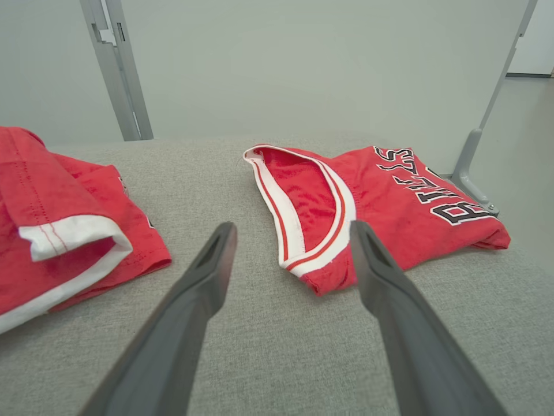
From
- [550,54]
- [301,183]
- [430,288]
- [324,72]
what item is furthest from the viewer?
[550,54]

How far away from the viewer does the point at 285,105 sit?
742 millimetres

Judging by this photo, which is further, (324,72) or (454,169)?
(454,169)

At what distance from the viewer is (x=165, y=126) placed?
0.736 metres

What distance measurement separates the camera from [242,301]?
205mm

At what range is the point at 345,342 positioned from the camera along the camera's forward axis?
0.185 meters

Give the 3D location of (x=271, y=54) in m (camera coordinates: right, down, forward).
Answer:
(-0.012, -0.361, 0.666)

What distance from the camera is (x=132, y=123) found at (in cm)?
71.0

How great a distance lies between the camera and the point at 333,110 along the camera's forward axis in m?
0.766

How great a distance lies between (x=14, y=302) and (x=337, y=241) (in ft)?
0.704

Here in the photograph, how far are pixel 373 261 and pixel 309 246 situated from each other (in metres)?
0.143

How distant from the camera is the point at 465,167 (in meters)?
0.936

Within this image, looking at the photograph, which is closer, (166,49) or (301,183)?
(301,183)

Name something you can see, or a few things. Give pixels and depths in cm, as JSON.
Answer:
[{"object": "grey metal post", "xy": [115, 69], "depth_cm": 63.4}]

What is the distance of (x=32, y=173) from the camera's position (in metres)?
0.188

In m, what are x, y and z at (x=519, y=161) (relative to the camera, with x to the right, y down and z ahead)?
(1.442, -0.276, 1.630)

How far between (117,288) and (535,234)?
1.515 m

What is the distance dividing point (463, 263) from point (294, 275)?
5.84 inches
